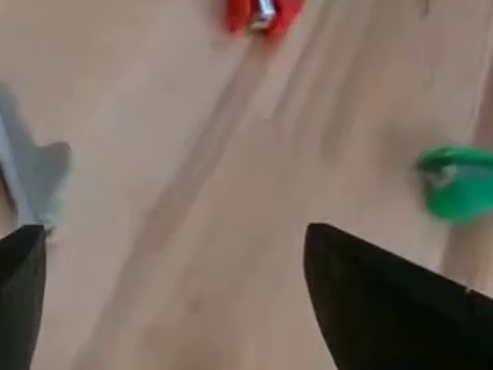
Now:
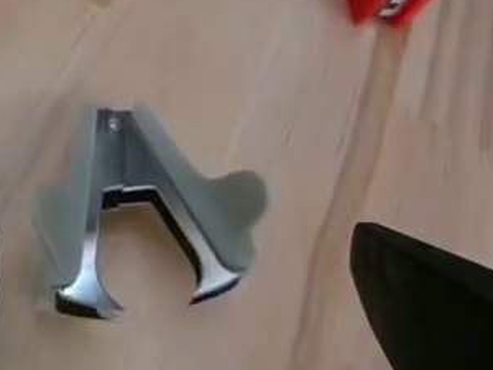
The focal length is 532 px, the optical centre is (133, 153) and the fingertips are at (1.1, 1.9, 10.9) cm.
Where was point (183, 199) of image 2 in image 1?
[13, 162]
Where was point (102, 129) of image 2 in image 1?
out of view
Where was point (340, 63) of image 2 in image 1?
[209, 65]
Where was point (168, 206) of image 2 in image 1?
[3, 167]
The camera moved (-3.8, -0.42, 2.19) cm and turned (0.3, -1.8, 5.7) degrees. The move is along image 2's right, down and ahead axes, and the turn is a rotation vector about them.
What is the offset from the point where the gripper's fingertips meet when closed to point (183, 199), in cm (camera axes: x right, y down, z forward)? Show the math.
Same point in image 1: (13, 162)
Lens distortion: small
With the camera's turn undone = (13, 162) rotated by (-0.3, 1.8, -5.7) degrees = (32, 176)
Disparity in x = 32 − 183 = -151 px
Pixels from centre = 32 − 133 = -101 px
Depth = (focal length × move right − pixels from centre × move ahead) ÷ disparity = (532 × (-3.8) − (-101) × 2.19) ÷ (-151) = (-2021.6 − (-221.19)) ÷ (-151) = -1800.41 ÷ (-151) = 11.9 cm
Right of the camera = (x − centre x) × depth ÷ focal length = (183 − 133) × 11.9 ÷ 532 = 1.1 cm
Down from the camera = (y − centre y) × depth ÷ focal length = (199 − 153) × 11.9 ÷ 532 = 1.0 cm
From the fingertips = (right, down, depth) − fingertips = (1.1, 1.0, 11.9) − (1.1, 1.9, 10.9) = (0.0, -0.9, 1.0) cm
Is that point where the fingertips would close? maybe
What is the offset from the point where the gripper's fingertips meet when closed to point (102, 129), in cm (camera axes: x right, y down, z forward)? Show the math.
Same point in image 1: out of view, so can't triangulate
Depth by eye ≈ 13.6 cm
Right of the camera = (x − centre x) × depth ÷ focal length = (102 − 133) × 13.6 ÷ 532 = -0.8 cm
Down from the camera = (y − centre y) × depth ÷ focal length = (129 − 153) × 13.6 ÷ 532 = -0.6 cm
From the fingertips = (right, down, depth) − fingertips = (-0.8, -0.6, 13.6) − (1.1, 1.9, 10.9) = (-1.9, -2.5, 2.7) cm
Is that point where the fingertips would close? no
